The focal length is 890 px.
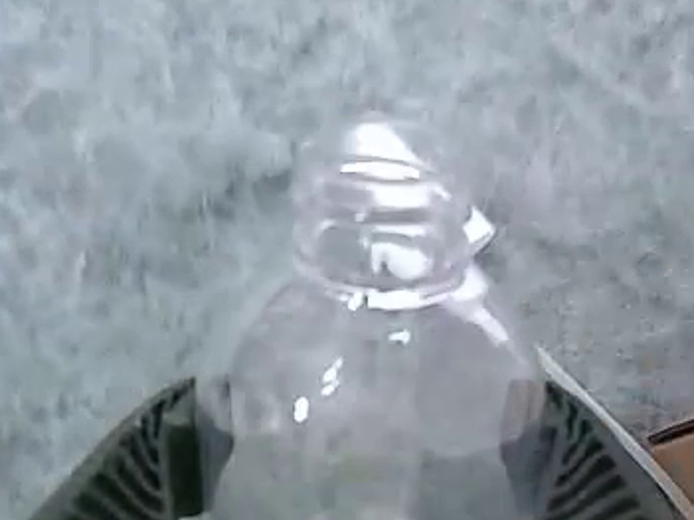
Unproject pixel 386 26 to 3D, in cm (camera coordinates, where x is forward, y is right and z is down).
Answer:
(23.9, 1.1, -6.3)

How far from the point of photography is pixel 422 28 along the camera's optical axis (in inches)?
9.45

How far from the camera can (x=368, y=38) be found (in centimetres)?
23.7

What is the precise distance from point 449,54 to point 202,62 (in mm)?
65

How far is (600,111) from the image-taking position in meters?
0.24

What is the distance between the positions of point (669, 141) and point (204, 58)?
0.13 metres

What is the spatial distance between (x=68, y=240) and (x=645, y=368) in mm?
143

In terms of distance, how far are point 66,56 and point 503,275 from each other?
0.12m

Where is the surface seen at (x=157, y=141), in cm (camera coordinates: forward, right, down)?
(22.0, -4.6, -2.9)

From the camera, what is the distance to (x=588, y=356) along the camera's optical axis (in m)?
0.22

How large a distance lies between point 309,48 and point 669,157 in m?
0.10

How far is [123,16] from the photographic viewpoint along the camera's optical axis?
0.23 m

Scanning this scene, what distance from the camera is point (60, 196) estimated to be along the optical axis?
213 millimetres

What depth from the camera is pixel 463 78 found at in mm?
237

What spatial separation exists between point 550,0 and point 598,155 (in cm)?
4.8

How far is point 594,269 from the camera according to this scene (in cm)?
22.6

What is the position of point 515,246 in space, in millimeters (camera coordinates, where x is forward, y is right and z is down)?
(224, 43, -4)

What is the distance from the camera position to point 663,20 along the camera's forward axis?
0.25 meters
